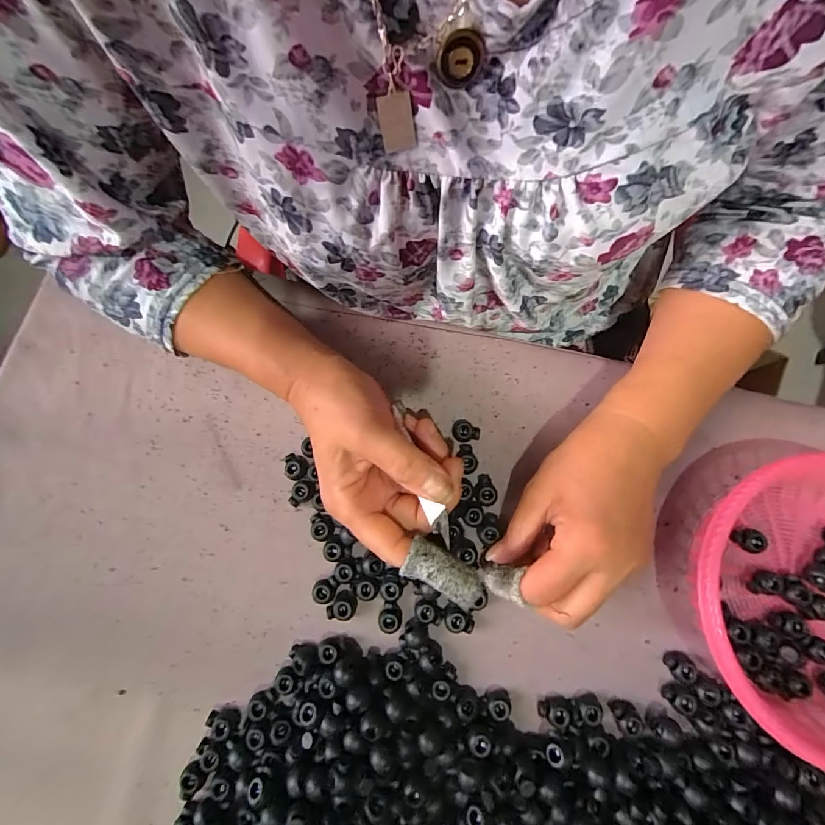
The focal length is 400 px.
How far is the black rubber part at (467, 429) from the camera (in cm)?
29.2
